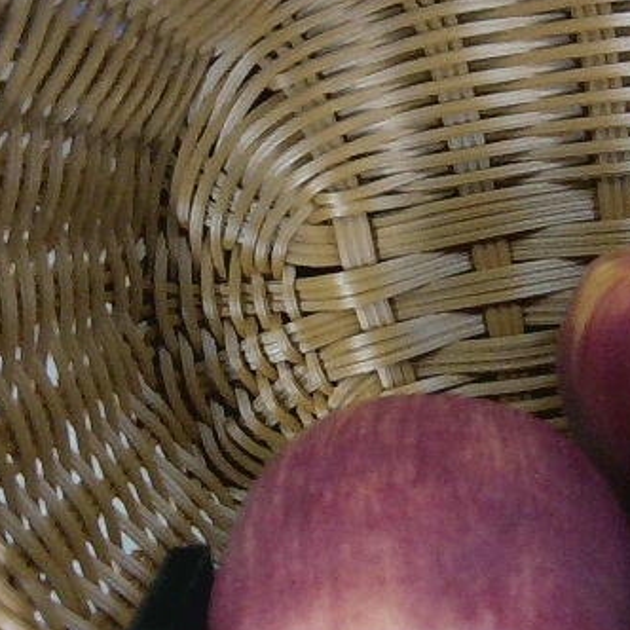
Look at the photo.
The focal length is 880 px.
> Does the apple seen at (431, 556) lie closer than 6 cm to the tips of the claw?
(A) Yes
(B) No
(A)
